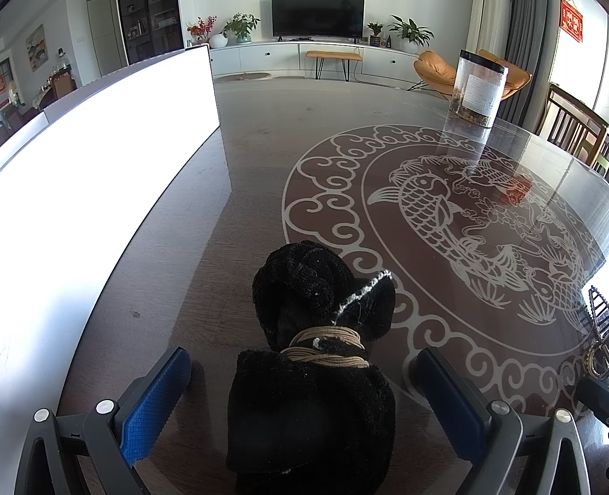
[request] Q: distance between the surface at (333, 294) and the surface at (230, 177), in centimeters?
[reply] Somewhere around 15.3cm.
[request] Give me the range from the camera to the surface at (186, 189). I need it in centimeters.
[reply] Depth: 19.8cm.
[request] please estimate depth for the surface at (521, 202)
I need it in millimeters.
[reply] Around 203mm.
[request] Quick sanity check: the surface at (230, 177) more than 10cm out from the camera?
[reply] Yes.
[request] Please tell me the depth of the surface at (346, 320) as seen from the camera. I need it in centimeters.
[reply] 8.9cm, roughly.
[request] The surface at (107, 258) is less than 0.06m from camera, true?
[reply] No.
